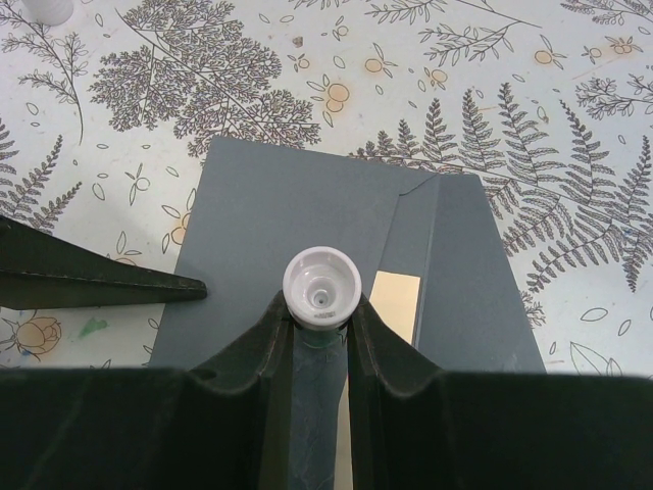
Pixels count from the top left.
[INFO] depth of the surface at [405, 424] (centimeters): 5
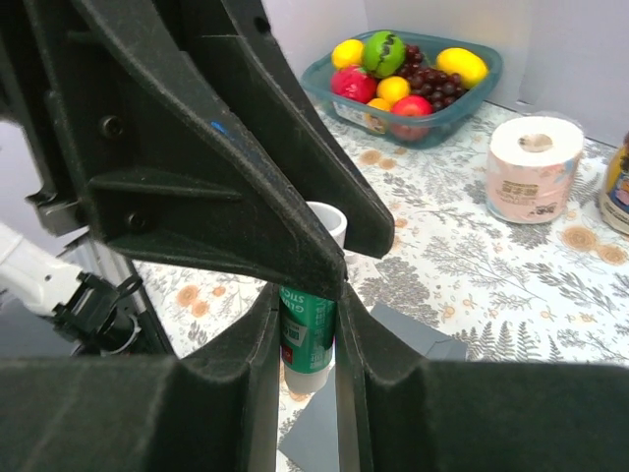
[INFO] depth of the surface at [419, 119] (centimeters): 61
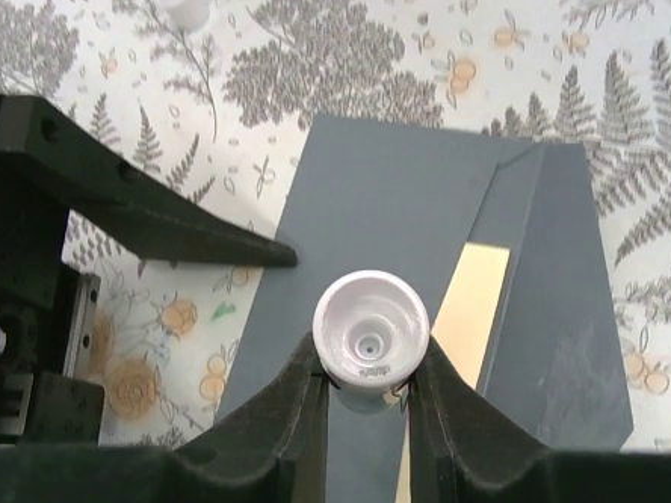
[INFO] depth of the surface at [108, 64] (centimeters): 35
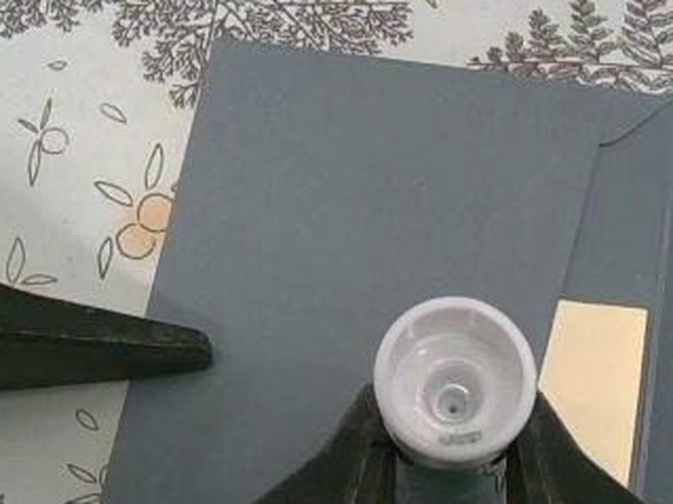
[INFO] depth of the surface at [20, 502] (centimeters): 18
